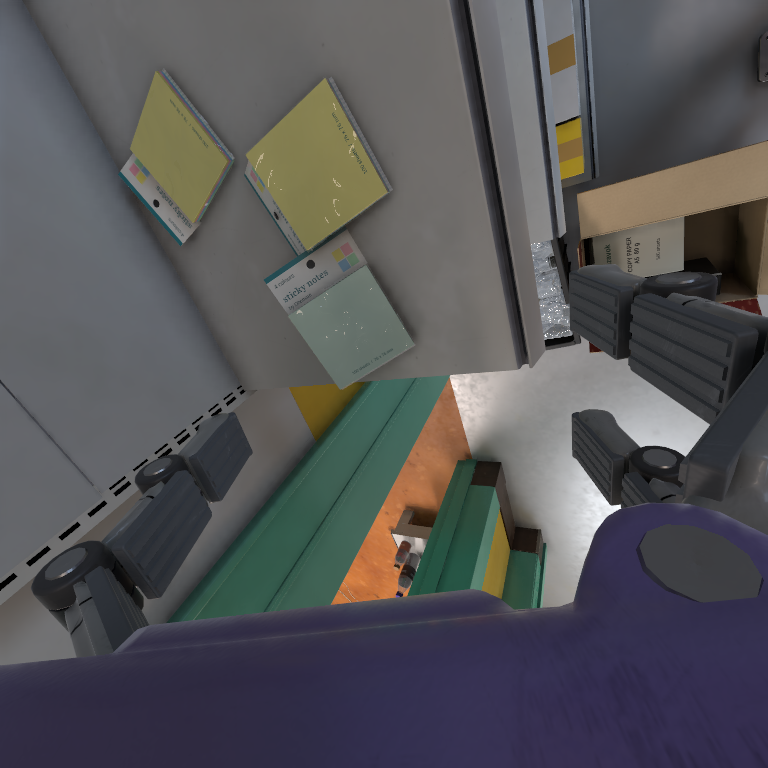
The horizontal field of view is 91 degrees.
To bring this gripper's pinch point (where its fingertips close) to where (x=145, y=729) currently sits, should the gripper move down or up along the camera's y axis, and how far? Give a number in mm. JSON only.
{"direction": "down", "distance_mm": 17}

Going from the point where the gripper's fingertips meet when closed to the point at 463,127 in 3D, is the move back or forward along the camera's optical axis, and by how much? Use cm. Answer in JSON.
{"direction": "forward", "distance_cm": 8.4}

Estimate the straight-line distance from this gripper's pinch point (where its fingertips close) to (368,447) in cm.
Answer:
71.5

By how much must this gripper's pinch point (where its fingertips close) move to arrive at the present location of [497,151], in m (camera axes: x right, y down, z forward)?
(0.064, -0.151, 0.086)

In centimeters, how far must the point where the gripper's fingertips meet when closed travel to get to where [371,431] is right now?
72.4

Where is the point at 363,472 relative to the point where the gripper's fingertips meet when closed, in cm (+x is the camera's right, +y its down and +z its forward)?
(-5.2, 19.3, 70.7)

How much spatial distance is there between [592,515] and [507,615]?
216.0 centimetres

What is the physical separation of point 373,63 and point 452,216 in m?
0.102

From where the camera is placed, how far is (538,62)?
519 mm

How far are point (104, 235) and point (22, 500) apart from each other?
23.3 centimetres

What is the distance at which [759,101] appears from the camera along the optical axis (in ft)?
3.048

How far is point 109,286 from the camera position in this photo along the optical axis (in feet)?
1.138

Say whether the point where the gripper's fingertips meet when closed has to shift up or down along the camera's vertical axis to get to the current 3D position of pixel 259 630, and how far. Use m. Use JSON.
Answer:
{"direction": "down", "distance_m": 0.018}

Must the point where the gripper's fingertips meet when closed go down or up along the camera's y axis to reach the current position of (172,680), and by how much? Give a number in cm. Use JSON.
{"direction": "down", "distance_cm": 1.6}

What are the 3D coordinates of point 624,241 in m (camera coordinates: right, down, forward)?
(0.680, -0.403, 1.065)

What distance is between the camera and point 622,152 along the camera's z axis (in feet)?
3.549

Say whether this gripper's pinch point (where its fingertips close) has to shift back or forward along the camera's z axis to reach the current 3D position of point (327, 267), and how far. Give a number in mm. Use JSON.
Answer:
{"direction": "forward", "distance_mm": 159}

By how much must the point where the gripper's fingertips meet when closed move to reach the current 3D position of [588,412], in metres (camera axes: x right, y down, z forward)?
(0.071, 0.003, -0.006)

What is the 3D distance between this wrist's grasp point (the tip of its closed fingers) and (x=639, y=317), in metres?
0.083

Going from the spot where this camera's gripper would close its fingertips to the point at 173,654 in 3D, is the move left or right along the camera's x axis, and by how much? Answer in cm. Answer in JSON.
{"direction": "left", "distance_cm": 2.4}
